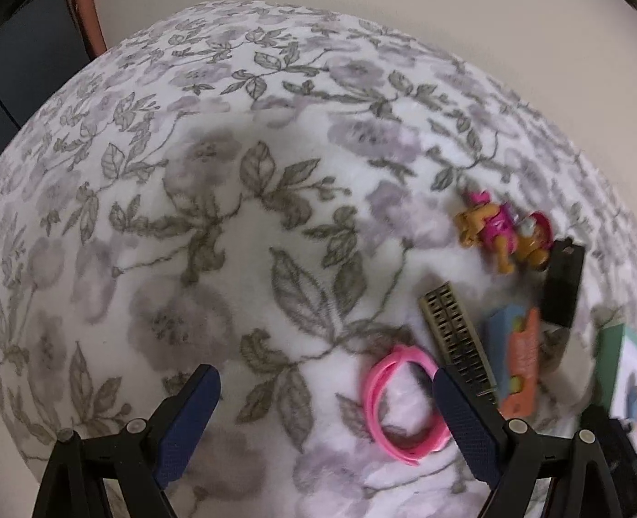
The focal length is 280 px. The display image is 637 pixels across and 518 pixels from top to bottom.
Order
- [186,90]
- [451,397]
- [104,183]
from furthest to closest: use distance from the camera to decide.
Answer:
[186,90] → [104,183] → [451,397]

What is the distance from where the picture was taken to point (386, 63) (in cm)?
26.0

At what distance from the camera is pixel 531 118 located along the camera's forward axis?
10.11 inches

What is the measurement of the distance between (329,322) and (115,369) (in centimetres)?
13.5

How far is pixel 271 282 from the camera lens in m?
0.155

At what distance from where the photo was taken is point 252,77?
0.766 feet

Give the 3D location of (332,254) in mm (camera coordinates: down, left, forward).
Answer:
(-3, -8, 163)

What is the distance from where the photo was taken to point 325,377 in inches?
5.38

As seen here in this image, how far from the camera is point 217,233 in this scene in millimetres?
164

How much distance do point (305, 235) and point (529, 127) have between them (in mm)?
317

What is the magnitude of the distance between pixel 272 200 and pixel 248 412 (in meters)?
0.126

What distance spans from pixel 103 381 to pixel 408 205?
0.230m

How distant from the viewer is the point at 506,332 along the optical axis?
0.437 ft

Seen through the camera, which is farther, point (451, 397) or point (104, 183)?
point (104, 183)

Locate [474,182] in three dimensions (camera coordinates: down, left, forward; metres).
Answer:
(-0.063, -0.122, 0.192)

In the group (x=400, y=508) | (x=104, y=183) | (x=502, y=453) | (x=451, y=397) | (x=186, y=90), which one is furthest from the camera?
(x=186, y=90)

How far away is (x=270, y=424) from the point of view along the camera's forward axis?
0.411 feet

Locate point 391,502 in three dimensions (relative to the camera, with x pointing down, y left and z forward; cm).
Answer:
(13.5, -4.1, 10.9)

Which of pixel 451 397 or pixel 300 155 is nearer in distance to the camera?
pixel 451 397

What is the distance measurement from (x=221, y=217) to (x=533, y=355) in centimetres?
21.2

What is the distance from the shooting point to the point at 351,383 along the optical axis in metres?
0.136

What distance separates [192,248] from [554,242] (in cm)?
23.7

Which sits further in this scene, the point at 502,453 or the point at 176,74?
the point at 176,74
